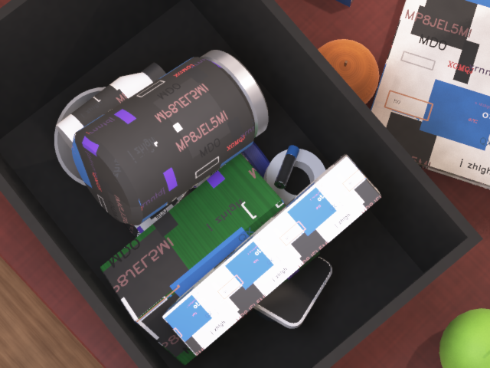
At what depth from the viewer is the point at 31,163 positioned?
102.8 cm

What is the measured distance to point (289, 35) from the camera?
829 mm

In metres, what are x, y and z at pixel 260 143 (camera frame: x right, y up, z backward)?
(0.015, 0.040, -1.030)

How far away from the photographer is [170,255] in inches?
33.67

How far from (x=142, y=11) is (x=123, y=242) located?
224 millimetres

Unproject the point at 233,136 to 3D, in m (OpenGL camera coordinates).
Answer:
(-0.009, 0.037, -0.813)

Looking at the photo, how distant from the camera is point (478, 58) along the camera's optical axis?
1.032m

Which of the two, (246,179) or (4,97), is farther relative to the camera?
(4,97)

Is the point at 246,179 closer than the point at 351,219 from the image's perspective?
No

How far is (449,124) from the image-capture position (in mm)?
1018

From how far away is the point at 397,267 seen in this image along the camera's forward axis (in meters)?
1.003

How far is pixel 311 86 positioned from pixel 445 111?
0.200 meters

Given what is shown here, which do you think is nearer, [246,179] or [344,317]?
[246,179]

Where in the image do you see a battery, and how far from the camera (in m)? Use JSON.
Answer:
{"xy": [286, 167], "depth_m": 0.929}

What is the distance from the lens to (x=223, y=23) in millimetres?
1001

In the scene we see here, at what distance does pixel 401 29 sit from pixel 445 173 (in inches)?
5.89

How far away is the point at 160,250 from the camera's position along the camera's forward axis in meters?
0.862

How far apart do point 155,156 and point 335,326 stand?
30.7 centimetres
